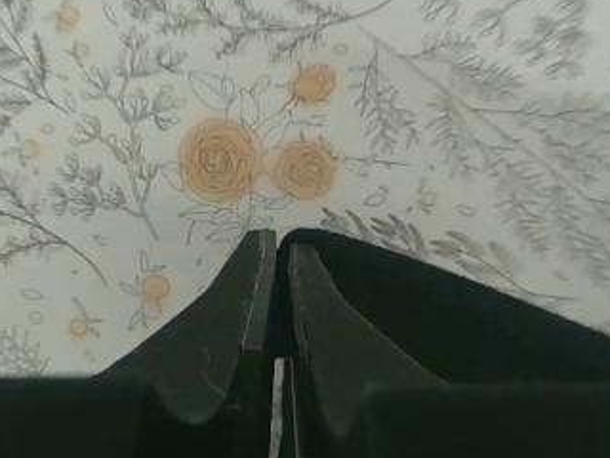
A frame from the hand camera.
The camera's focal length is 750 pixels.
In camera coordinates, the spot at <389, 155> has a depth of 33.2 centimeters.
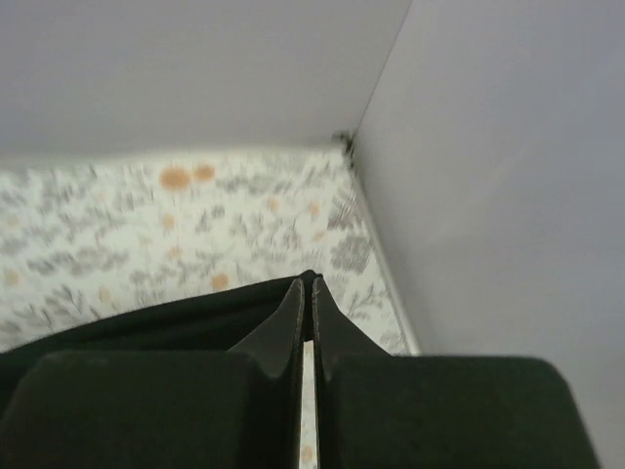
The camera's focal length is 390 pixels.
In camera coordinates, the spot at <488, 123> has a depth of 35.8 centimeters.
